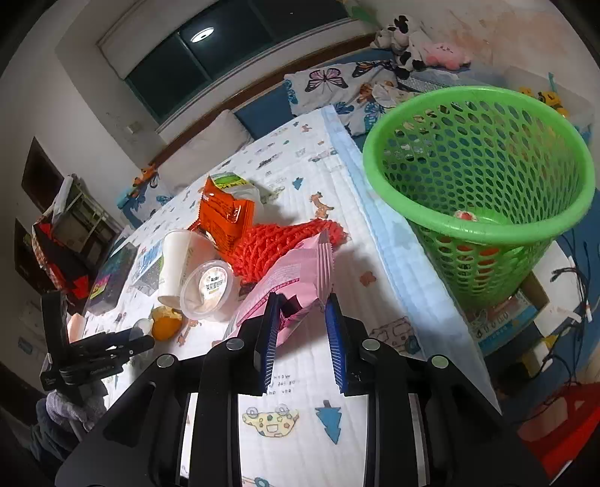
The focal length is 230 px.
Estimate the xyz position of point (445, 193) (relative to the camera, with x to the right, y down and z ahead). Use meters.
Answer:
(0.262, -0.089, 0.359)

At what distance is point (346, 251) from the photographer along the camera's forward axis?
8.57 inches

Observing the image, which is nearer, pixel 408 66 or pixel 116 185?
pixel 408 66

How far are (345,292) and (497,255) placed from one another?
0.149m

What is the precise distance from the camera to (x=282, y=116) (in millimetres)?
1220

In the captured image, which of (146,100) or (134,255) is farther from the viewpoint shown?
(146,100)

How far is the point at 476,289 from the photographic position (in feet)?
0.771

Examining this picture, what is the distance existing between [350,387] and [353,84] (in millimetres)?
1325

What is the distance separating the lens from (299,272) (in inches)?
5.03

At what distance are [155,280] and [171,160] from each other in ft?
4.172

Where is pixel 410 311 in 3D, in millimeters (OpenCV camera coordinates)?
(80, 51, 153)

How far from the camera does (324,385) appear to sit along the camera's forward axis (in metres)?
0.147

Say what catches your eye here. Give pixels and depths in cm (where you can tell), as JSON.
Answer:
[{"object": "pink wrapper", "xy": [293, 277], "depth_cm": 12.7}, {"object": "green mesh basket", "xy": [476, 224]}]

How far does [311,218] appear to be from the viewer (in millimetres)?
274

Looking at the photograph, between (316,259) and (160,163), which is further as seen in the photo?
(160,163)

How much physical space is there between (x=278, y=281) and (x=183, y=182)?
56.93 inches

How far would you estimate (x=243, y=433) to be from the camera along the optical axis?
0.140m

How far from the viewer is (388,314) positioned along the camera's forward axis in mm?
161
